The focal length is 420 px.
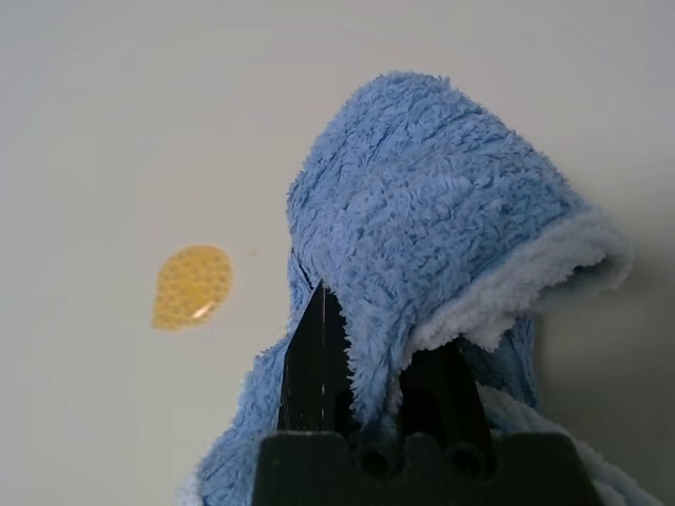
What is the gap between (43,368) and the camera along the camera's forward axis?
0.624 ft

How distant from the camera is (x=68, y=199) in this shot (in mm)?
225

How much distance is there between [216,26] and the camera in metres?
0.230

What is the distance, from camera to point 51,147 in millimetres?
247

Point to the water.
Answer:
[191,286]

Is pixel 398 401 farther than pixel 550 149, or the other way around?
pixel 550 149

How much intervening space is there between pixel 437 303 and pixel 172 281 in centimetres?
13.6

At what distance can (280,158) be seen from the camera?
0.597 ft

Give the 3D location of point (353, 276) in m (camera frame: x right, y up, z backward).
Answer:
(0.004, -0.005, -0.085)

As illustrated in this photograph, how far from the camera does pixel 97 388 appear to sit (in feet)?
0.575

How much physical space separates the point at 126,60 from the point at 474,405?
0.273 meters

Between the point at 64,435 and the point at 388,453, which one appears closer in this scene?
the point at 388,453

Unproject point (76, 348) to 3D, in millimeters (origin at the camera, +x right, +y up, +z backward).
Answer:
(-116, -44, -187)

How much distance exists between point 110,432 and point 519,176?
17.5 centimetres

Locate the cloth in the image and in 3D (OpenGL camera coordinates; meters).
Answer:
(443, 233), at (0.022, 0.004, -0.080)

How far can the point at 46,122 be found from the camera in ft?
0.845

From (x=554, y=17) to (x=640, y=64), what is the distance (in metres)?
0.038

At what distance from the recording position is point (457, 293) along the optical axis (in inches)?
3.15

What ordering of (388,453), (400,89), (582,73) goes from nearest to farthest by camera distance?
(388,453)
(400,89)
(582,73)
